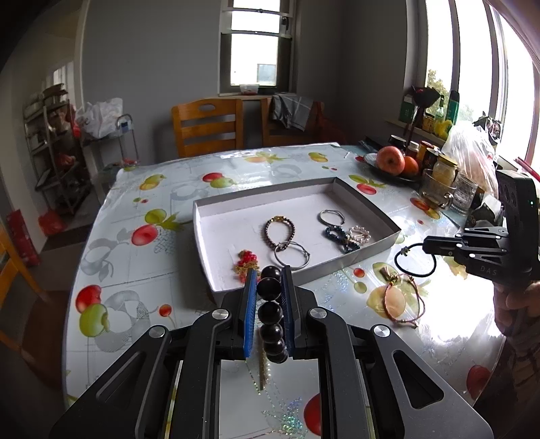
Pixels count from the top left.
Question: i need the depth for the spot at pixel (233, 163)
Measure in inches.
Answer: 22.1 in

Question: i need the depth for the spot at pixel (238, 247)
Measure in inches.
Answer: 11.9 in

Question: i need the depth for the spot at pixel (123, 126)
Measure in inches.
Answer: 33.0 in

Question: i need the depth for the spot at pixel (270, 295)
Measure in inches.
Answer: 4.7 in

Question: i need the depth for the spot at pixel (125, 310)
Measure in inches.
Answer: 7.9 in

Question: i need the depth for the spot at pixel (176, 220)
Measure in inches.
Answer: 13.8 in

